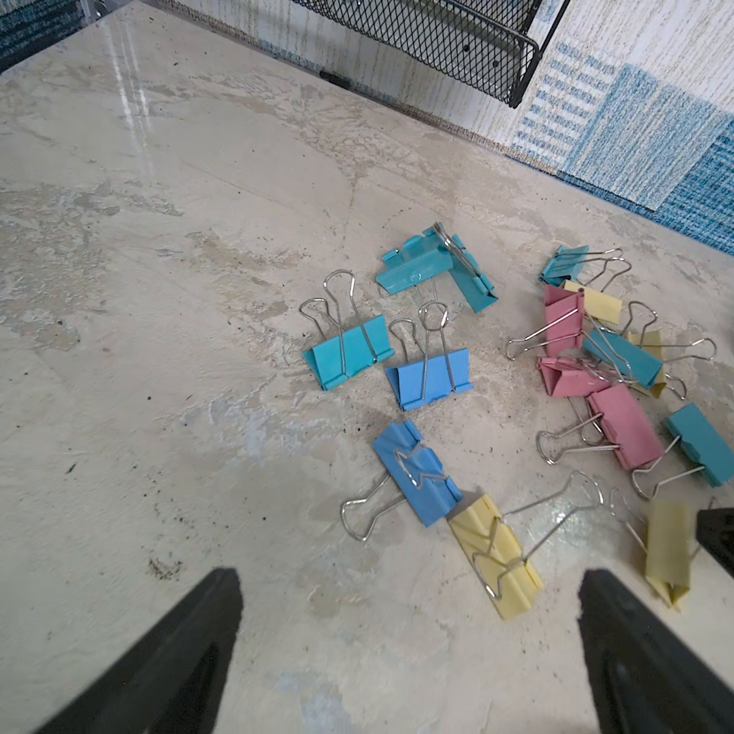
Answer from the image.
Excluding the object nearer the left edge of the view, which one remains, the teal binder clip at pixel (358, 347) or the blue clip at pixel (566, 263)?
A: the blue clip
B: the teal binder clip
A
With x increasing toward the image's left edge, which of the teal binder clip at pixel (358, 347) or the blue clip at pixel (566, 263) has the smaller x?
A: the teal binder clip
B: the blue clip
B
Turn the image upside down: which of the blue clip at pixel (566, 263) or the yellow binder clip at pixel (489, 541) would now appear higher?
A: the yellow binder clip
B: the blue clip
A
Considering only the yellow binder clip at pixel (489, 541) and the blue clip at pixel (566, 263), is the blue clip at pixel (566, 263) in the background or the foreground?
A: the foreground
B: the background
B
